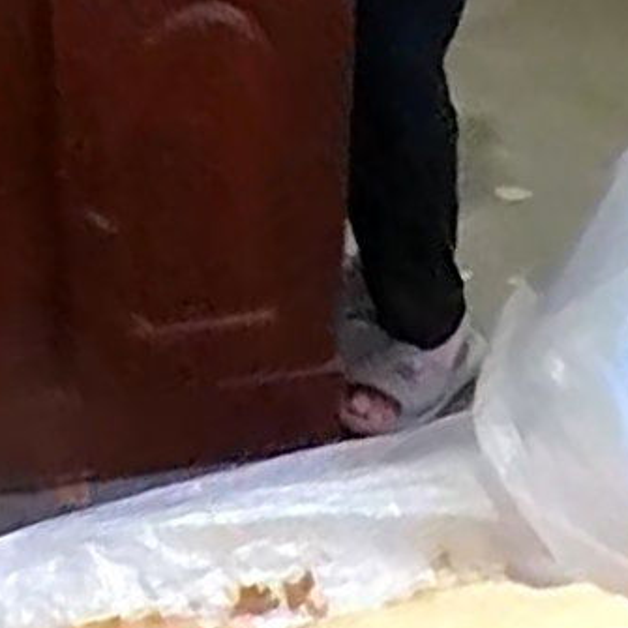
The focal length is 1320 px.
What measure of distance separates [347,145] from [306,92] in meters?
0.09

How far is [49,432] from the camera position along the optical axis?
58.44 inches

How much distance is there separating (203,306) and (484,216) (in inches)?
33.33

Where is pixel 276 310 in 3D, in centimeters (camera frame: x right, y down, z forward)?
(-4.3, -0.5, 149.4)

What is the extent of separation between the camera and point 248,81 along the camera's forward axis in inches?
54.46

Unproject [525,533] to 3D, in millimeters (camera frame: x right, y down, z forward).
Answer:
(104, 108, 666)

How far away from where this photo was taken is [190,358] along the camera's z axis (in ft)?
4.89

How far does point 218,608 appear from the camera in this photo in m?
0.63

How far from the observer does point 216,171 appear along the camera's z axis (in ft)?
4.67

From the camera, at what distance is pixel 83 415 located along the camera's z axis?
4.875ft

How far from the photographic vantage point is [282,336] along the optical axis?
1.52 metres

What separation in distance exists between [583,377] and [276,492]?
6.77 inches

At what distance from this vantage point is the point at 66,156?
1.36m

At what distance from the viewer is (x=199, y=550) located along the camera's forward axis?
65.7 centimetres

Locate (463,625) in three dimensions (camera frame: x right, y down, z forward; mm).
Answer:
(64, 133, 581)

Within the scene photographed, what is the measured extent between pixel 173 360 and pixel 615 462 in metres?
0.89

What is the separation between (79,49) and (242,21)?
0.560 ft

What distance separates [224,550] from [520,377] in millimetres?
188
